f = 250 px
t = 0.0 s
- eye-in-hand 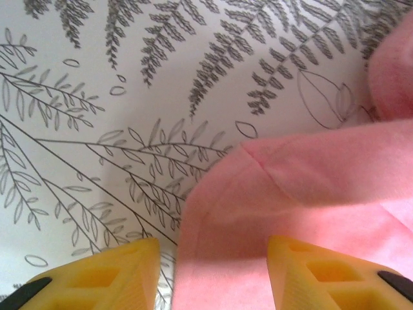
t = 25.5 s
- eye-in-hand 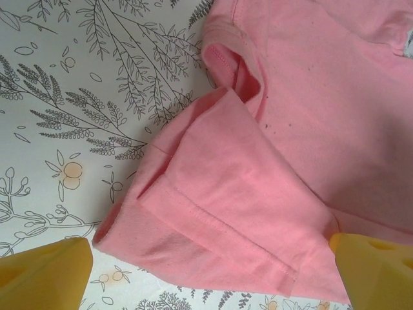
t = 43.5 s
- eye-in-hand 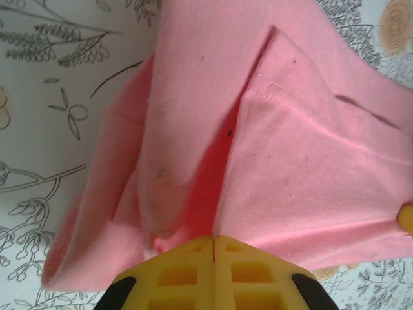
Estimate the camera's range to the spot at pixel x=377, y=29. Roughly 18 centimetres from the viewpoint.
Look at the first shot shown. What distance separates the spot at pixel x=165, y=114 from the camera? 9 centimetres from the camera.
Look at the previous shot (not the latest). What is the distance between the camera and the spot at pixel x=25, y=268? Approximately 7 centimetres.
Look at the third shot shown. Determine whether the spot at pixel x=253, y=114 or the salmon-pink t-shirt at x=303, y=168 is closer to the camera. That's the spot at pixel x=253, y=114.
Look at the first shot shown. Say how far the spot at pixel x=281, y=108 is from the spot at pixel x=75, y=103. It's about 7 centimetres.
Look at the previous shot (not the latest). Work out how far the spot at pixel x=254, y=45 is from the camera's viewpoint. About 20 centimetres from the camera.
